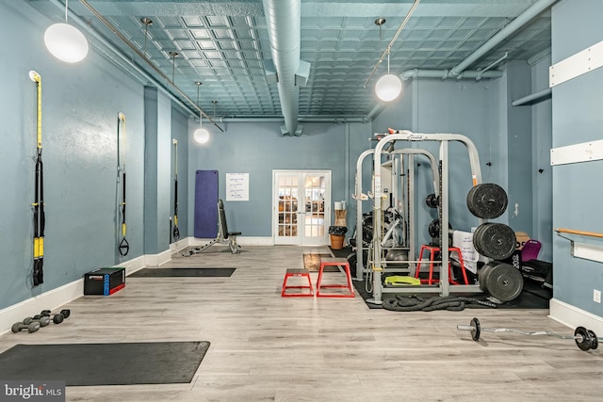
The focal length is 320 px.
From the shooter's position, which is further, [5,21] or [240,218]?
[240,218]

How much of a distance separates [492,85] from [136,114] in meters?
6.25

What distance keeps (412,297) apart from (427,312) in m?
0.38

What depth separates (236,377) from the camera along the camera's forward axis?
221 cm

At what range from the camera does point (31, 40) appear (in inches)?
128

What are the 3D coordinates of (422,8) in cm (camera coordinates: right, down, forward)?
(135, -215, 353)

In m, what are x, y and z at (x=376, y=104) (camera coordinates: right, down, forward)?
(1.74, -2.26, 7.36)

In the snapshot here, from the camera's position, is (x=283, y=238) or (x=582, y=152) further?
(x=283, y=238)

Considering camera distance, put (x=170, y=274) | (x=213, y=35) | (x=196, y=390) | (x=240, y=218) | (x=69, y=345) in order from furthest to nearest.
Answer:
(x=240, y=218) → (x=170, y=274) → (x=213, y=35) → (x=69, y=345) → (x=196, y=390)

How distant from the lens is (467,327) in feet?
9.13

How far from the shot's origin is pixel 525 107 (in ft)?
17.0

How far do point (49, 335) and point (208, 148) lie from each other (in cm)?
635

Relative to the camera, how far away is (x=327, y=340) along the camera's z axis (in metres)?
2.79

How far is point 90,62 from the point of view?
426 cm

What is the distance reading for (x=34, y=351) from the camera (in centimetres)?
257

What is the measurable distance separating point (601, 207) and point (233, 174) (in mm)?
7445

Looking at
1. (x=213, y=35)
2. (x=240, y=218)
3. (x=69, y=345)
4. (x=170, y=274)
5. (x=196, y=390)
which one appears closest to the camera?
(x=196, y=390)

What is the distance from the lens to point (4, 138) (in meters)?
2.95

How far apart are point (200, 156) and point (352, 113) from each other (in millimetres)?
4258

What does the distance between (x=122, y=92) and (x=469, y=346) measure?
18.8ft

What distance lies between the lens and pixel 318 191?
876cm

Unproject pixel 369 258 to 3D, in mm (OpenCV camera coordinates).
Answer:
(929, 782, 4305)
